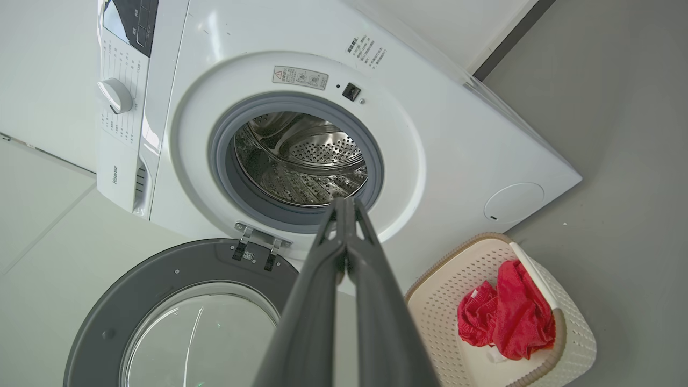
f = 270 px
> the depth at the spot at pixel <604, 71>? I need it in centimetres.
Around 55.3 centimetres
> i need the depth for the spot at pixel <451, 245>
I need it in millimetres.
Around 617 millimetres
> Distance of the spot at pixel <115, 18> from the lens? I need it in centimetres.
Around 36.0 centimetres
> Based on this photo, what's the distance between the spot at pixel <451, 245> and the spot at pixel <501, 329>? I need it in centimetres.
Around 20.8 centimetres
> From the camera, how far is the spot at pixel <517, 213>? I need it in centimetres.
Around 54.2 centimetres
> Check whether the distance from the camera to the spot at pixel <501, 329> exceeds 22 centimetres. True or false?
True
